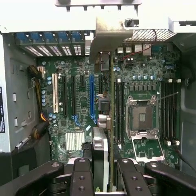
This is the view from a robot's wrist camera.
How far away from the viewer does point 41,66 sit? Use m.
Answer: Depth: 0.334 m.
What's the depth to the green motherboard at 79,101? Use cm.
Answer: Its depth is about 36.6 cm.
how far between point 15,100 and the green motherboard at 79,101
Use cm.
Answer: I get 15.1 cm.
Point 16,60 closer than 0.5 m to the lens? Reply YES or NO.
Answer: YES
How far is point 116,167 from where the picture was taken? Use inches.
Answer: Depth: 4.3 in.
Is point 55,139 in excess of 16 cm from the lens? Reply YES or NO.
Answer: YES
